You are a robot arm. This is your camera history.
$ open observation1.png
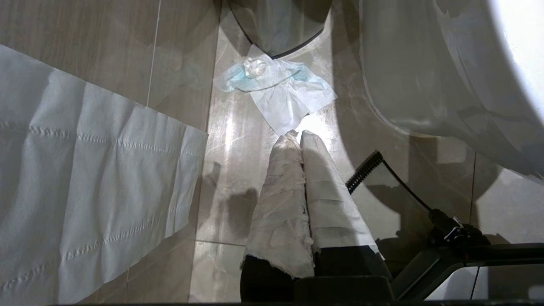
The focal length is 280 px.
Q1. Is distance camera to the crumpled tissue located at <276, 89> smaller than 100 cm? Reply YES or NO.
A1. YES.

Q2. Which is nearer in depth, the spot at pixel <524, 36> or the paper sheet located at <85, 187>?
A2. The paper sheet located at <85, 187>.

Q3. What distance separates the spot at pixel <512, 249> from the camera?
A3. 39.8 cm.

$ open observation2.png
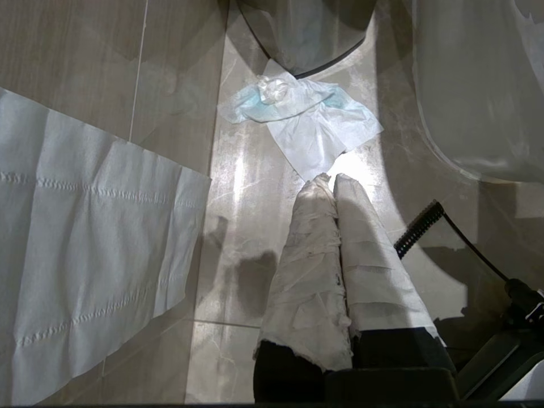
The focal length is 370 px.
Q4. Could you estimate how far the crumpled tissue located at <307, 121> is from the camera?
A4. 63.2 cm.

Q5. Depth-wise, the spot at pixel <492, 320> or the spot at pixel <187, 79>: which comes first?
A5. The spot at pixel <187, 79>.

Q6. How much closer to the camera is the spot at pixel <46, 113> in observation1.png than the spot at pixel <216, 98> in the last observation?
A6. 54.3 cm.

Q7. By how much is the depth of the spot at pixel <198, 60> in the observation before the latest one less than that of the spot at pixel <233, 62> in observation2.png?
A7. 12.3 cm.

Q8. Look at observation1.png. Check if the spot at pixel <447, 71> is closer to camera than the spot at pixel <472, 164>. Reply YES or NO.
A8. YES.

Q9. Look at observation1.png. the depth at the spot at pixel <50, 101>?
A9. 10.6 cm.

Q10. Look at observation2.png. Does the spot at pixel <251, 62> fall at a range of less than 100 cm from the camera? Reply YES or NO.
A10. YES.

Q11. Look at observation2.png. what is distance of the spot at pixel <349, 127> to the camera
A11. 63.0 cm.

